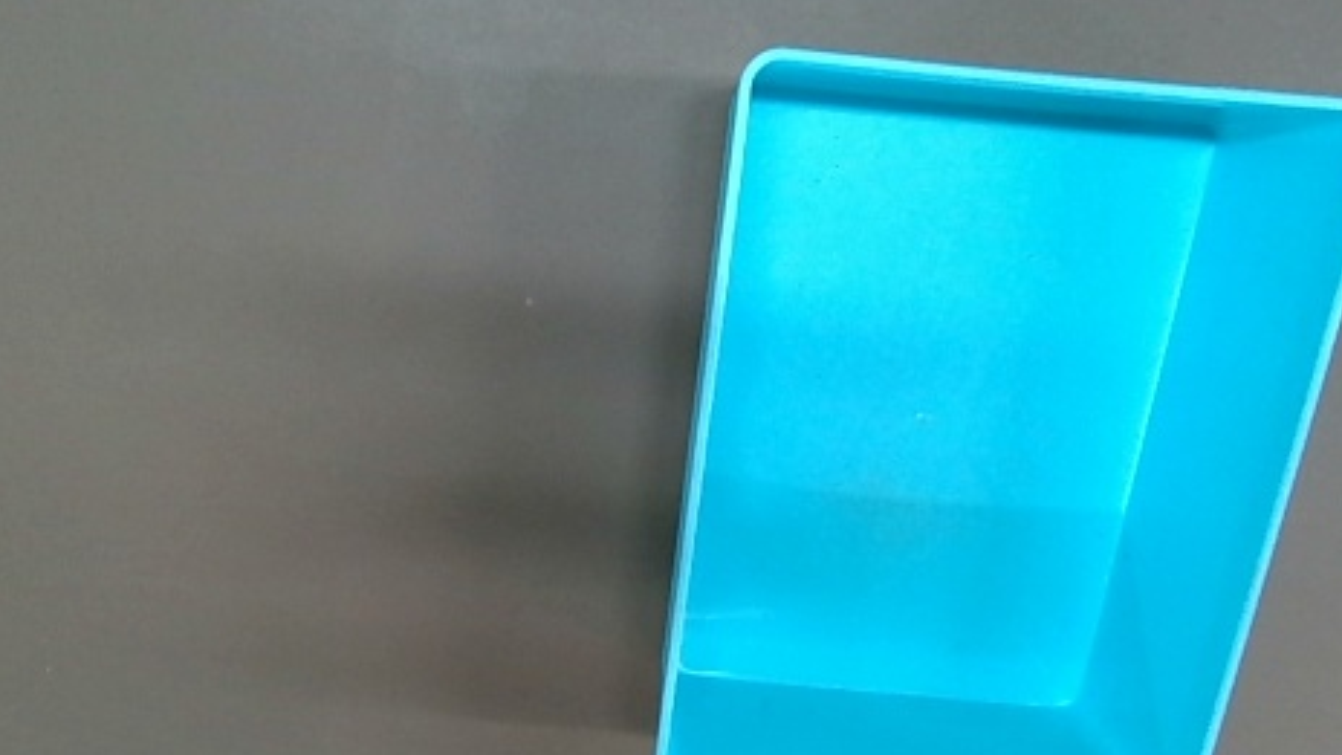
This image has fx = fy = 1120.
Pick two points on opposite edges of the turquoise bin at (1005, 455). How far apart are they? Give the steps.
Physical size ≈ 25.0 cm
Edges: (699, 415), (1291, 482)
Size in pixels = √((1291 - 699)² + (482 - 415)²) = 596 px
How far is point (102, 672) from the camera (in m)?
0.608
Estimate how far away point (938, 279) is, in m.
0.527
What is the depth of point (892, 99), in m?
0.502
